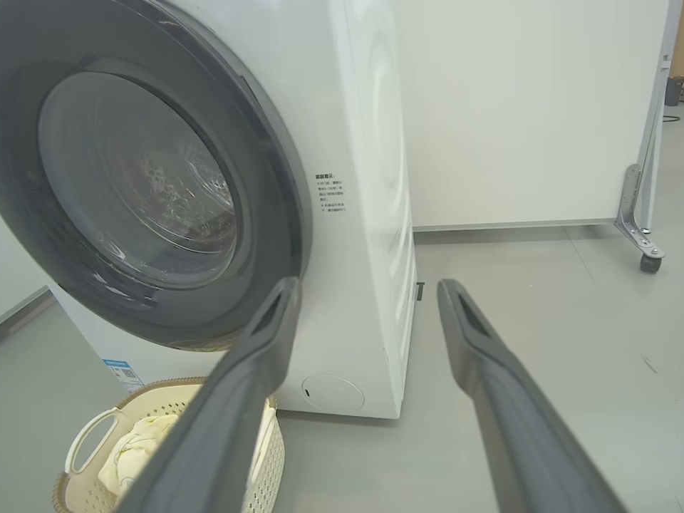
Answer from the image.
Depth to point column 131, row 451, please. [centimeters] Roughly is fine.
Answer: Somewhere near 48 cm.
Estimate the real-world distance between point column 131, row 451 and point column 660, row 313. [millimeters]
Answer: 988 mm or so.
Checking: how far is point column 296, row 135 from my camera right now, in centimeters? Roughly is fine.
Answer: It's about 36 cm away.
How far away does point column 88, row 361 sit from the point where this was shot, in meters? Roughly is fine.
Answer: Roughly 0.85 m.
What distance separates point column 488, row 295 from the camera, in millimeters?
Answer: Point column 488, row 295 sits about 848 mm away.
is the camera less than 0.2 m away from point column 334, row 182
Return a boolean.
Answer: False
